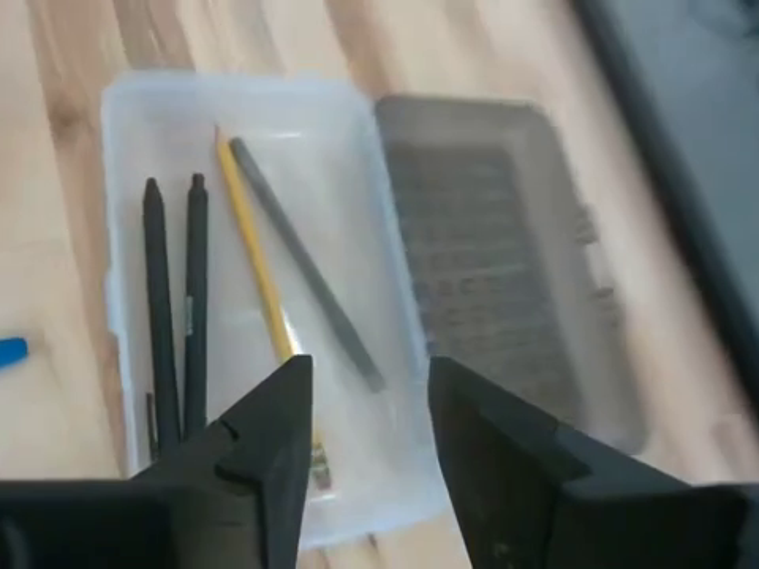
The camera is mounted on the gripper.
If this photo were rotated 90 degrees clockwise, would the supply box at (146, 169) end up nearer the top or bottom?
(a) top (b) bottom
(a) top
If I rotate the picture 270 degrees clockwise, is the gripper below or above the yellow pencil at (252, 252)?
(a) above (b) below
(a) above
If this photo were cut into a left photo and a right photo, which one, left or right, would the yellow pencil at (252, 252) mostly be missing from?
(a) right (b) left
(a) right
